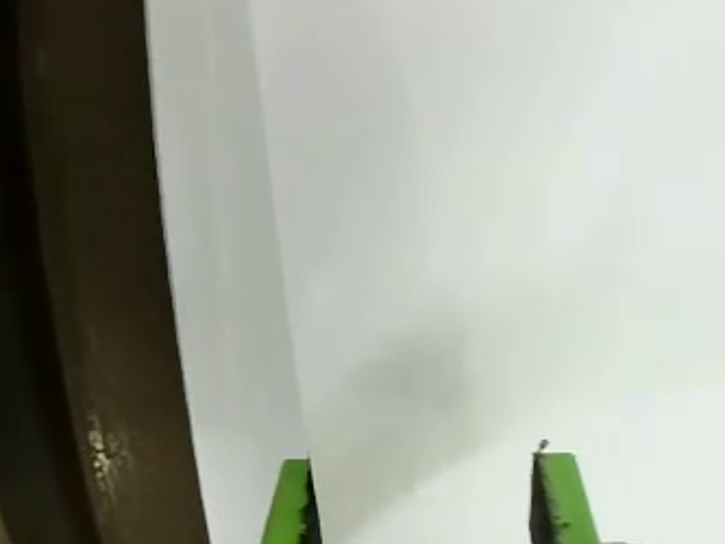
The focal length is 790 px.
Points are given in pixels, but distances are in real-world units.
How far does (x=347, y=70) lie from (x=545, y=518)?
9.6cm

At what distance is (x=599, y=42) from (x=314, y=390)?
105 mm

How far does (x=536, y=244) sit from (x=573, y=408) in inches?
1.97

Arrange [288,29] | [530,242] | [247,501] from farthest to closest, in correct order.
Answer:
[247,501]
[530,242]
[288,29]

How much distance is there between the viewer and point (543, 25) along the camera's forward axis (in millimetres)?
159

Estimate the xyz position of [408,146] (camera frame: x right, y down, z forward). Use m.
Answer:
(0.010, -0.027, 0.167)

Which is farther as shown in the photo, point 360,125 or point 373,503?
point 373,503

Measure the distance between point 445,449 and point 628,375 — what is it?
0.053 meters

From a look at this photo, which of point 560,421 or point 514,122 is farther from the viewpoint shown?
point 560,421

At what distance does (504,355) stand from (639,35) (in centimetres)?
8.4

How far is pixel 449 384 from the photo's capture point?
0.634 ft

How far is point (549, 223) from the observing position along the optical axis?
0.587 ft

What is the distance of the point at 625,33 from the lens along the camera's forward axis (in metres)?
0.162

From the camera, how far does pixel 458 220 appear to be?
6.91 inches

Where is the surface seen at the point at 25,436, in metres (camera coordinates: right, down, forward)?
(-0.081, 0.040, 0.175)

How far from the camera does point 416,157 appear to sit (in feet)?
0.552

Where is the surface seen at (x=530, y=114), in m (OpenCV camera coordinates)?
(0.037, -0.035, 0.167)

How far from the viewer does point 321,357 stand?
0.185 meters

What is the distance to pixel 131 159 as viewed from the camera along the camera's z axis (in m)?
0.161

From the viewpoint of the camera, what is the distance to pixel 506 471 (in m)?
0.207

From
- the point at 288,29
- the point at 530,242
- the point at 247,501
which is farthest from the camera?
the point at 247,501

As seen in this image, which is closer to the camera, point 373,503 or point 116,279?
point 116,279

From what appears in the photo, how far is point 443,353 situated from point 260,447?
0.052 metres
